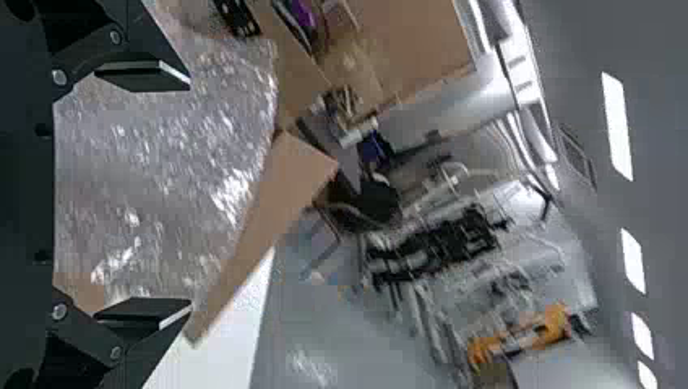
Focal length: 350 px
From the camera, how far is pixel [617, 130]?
Approximately 133.6 inches
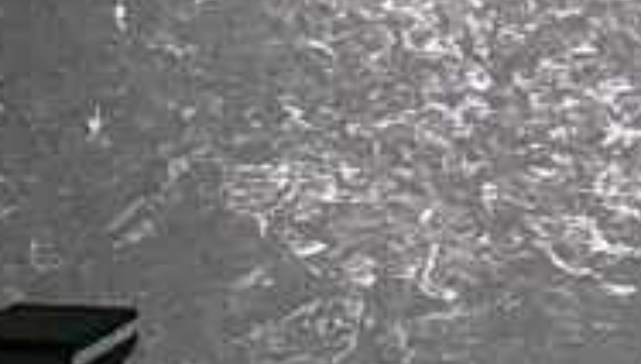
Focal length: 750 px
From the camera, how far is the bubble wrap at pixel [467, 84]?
Approximately 6.5 inches
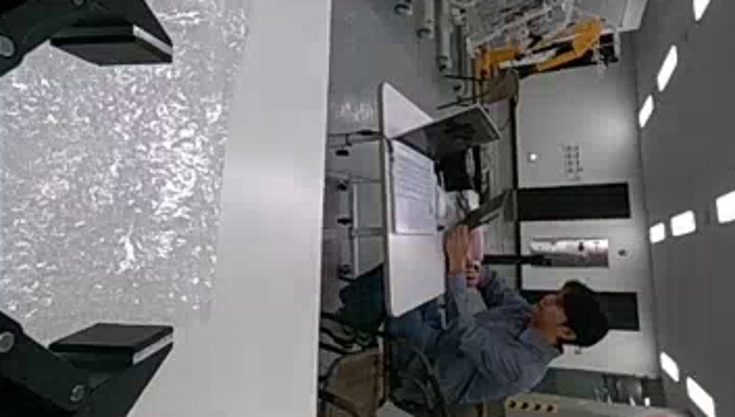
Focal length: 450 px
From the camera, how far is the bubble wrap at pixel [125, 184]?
Approximately 12.0 inches
